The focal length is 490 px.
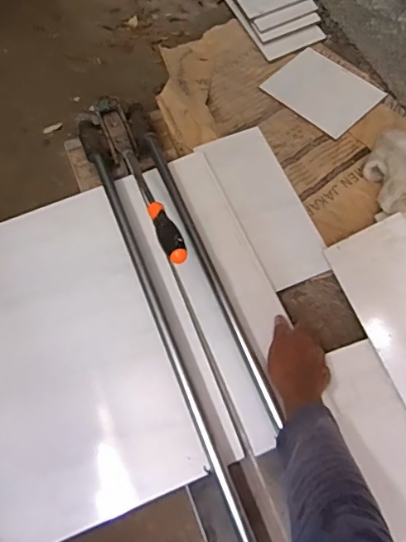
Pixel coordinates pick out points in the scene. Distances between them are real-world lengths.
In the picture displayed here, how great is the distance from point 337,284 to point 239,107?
43.2cm

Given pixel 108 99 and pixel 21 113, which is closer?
pixel 108 99

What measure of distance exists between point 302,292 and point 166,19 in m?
0.738

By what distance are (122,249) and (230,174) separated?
25.1cm

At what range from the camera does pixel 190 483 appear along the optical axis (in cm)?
72.1

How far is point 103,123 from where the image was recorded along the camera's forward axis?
866mm

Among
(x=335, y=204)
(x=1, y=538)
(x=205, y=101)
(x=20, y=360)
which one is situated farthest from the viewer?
(x=205, y=101)

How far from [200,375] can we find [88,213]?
0.329m

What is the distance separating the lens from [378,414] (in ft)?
2.459

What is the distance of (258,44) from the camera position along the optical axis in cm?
104.2

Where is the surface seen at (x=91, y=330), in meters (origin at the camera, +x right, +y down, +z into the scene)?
(-0.175, 0.091, 0.788)

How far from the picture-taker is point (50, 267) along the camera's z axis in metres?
0.825

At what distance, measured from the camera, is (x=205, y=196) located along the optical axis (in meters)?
0.864

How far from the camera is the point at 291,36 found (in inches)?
41.04

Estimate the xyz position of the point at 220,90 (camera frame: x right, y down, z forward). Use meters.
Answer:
(0.038, -0.388, 1.017)

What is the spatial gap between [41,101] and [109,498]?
2.582ft

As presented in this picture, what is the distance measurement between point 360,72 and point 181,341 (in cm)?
68.9

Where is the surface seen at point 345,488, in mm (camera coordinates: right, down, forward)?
(125, 188, 453)

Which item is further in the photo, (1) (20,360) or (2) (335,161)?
(2) (335,161)

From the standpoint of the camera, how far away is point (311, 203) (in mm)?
901

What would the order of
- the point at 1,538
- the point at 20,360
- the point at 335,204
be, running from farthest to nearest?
the point at 335,204 > the point at 20,360 > the point at 1,538

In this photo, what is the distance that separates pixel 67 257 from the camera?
0.821 meters
